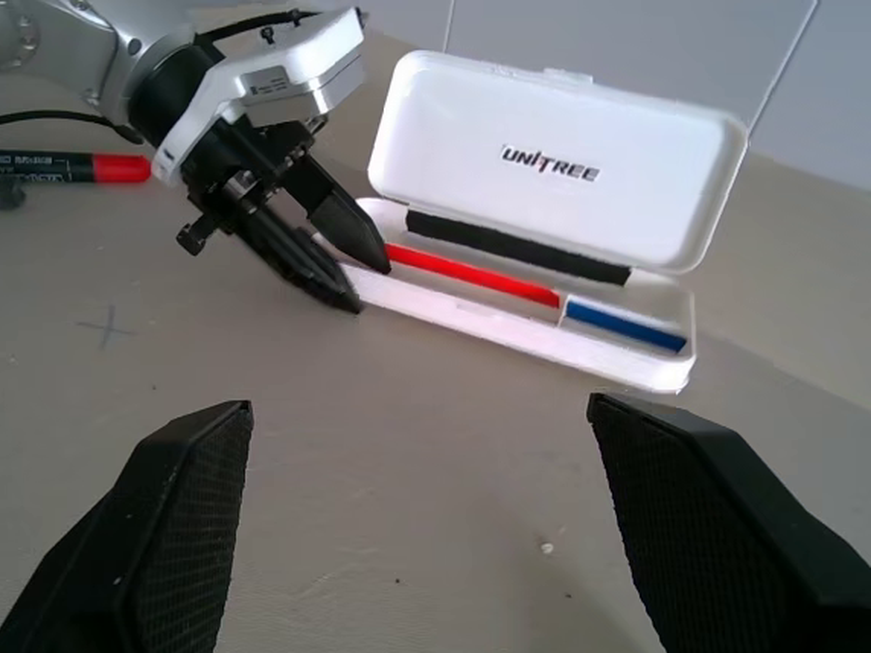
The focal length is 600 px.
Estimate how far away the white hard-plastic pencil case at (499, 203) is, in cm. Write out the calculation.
Actual size ≈ 18.7 cm
Opposite edges: (369, 171), (703, 255)
Apparent size = sqrt((703 - 369)^2 + (255 - 171)^2) = 344 px
Distance = focal length * actual size / apparent size = 600 * 18.7 / 344 = 32.6 cm
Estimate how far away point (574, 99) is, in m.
0.300
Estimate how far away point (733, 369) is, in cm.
29.7
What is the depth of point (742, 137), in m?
0.288
